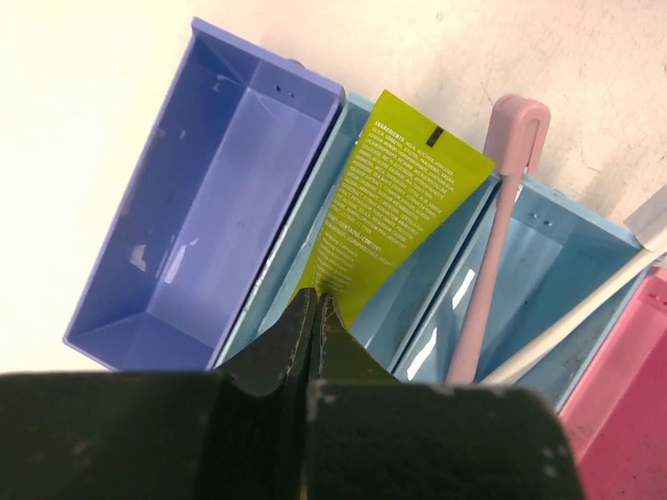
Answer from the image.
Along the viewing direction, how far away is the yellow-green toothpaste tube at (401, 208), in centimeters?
14.0 cm
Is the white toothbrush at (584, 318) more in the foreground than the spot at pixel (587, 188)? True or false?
true
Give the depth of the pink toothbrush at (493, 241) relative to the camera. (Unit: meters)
0.181 m
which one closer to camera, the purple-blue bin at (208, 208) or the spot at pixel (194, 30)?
the spot at pixel (194, 30)
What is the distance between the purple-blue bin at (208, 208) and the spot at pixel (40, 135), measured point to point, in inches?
4.9 in
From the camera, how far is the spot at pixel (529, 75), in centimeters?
23.8 cm
